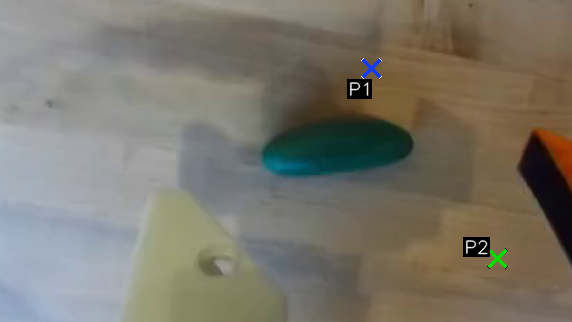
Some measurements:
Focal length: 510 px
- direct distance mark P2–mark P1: 15 cm
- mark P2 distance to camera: 34 cm
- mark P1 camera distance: 32 cm
